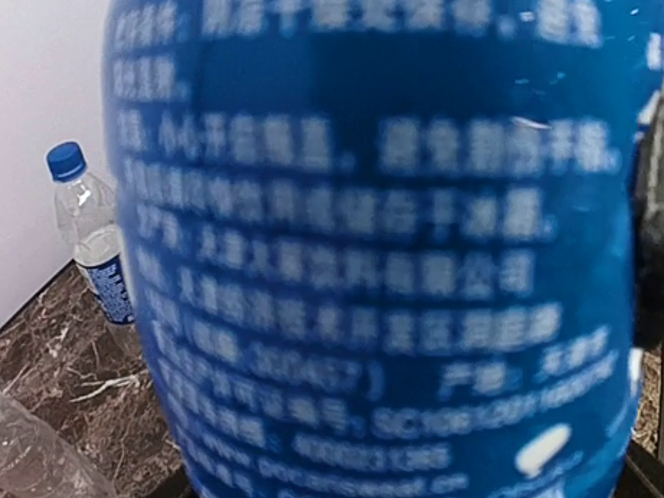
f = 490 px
Question: Pulled directly away from the camera, would the unlabelled bottle at [7, 445] lead the way ahead of the cap at [65, 160]?
Answer: no

Question: Were the two exactly the same model, which would appear bigger in this gripper's view, the cap at [65, 160] or the blue-labelled bottle at [385, 66]?
Answer: the blue-labelled bottle

Question: To shift the view from the cap at [65, 160] toward the blue-labelled bottle at [385, 66], should the camera pan right or left?
Answer: right

Question: If the blue-labelled bottle at [385, 66] were moved slightly leftward in the frame, would it get farther from the unlabelled bottle at [7, 445] in the image?
Answer: no

